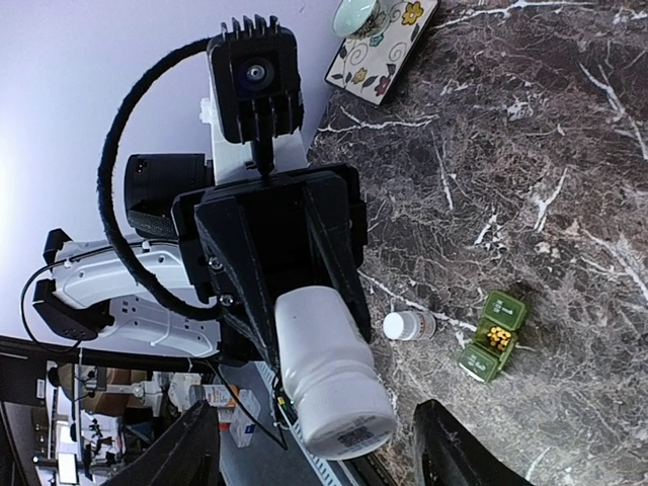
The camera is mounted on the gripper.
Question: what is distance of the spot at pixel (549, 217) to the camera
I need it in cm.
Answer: 28.4

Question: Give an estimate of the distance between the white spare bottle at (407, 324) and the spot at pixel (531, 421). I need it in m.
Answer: 0.165

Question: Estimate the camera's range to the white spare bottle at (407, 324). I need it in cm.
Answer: 34.5

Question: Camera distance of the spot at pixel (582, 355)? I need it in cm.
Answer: 23.3

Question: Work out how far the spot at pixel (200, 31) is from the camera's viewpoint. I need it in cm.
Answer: 52.6

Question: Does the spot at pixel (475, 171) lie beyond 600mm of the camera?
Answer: no

